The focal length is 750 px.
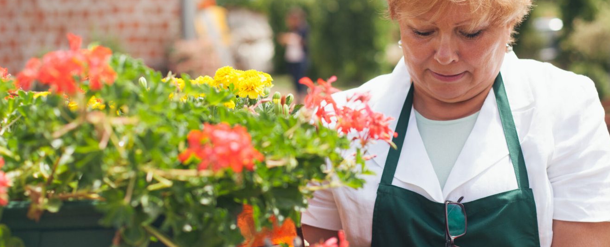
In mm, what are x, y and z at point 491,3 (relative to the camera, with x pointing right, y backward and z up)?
(385, -1528, 249)

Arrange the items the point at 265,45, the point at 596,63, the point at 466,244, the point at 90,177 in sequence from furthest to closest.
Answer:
the point at 265,45, the point at 596,63, the point at 466,244, the point at 90,177

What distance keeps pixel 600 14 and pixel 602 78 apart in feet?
7.36

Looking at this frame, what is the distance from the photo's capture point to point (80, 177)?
2.99 feet

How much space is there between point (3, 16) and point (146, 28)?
120cm

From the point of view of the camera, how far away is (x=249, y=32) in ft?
75.7

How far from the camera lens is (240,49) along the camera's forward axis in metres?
19.4

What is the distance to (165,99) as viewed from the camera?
0.84 metres

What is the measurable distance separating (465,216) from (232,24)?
23670mm

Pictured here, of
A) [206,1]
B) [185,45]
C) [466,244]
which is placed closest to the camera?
[466,244]

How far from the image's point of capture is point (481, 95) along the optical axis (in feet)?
5.63

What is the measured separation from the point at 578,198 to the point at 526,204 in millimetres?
109

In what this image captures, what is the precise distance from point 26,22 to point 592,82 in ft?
19.6

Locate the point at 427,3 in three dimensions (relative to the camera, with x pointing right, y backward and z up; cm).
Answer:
(25, -154, 25)

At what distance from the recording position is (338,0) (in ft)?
51.5

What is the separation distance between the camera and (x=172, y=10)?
6.84 m

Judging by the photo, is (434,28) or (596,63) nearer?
(434,28)

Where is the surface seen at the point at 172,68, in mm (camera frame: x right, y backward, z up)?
(-1143, -6622, 481)

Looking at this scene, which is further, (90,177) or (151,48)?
(151,48)

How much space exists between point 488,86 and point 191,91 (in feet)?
3.12

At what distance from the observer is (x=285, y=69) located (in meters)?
20.7

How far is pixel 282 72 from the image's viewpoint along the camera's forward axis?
2061cm
